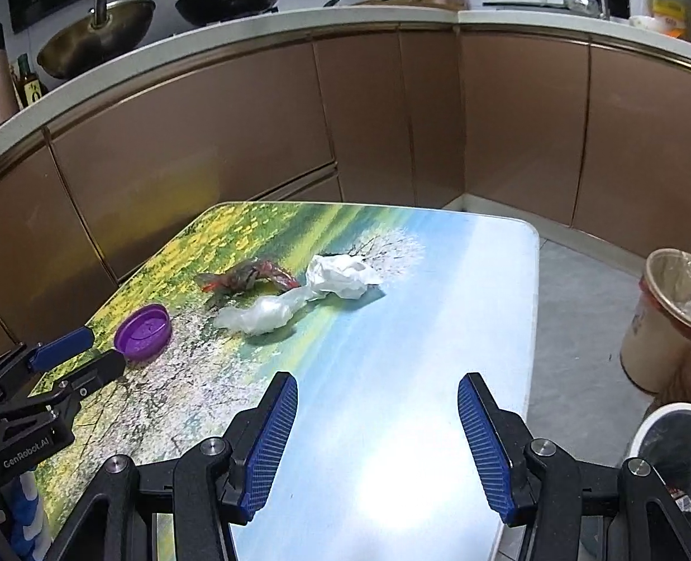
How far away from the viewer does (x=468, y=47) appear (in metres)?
0.914

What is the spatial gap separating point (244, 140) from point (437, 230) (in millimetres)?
450

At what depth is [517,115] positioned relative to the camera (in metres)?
0.937

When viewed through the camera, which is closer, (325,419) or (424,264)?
(325,419)

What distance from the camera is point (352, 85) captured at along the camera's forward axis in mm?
756

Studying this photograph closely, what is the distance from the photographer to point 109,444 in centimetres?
26.1

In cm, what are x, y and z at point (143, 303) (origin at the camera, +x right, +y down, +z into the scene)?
(-29.7, 3.0, 44.1)

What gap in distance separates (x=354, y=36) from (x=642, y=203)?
37.38 inches

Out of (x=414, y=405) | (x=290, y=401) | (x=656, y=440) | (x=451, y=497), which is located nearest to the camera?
(x=290, y=401)

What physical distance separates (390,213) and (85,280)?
567 millimetres

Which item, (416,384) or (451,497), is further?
(416,384)

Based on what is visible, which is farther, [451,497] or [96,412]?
[96,412]

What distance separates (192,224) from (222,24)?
1.298 ft

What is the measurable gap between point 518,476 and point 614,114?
1.080 metres

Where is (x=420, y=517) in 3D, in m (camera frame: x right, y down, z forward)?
(0.046, 0.154, 0.182)

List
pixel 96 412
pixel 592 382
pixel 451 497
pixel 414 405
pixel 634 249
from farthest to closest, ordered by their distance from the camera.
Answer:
pixel 634 249, pixel 592 382, pixel 96 412, pixel 414 405, pixel 451 497

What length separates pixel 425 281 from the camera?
1.178 feet

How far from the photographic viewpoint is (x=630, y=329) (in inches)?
24.54

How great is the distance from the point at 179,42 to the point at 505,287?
651mm

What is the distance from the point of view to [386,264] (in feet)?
1.299

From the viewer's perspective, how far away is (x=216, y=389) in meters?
0.299

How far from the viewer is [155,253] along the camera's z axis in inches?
23.94

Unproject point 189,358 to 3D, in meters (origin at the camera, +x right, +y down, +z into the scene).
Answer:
(-0.169, 0.081, 0.338)
